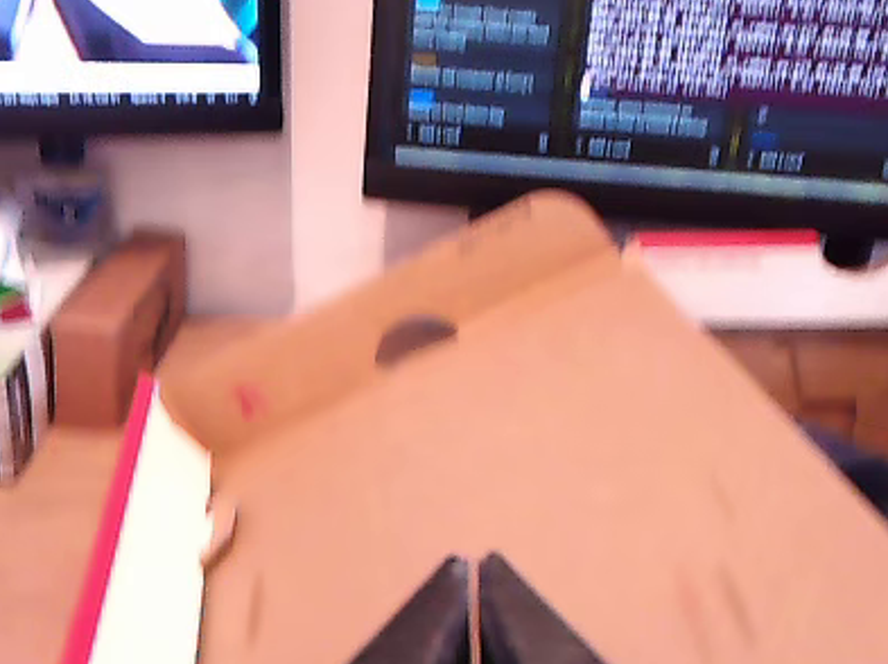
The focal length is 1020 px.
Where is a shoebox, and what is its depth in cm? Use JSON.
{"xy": [118, 317], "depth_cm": 49.5}
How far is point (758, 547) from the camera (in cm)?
25.0
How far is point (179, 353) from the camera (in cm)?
58.0
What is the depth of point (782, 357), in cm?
47.2
